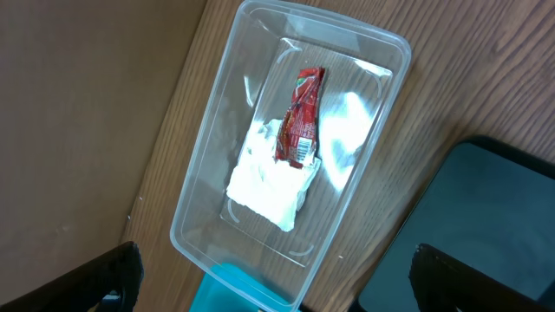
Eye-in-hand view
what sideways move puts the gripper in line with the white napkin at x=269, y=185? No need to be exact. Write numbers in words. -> One centimetre to the left.
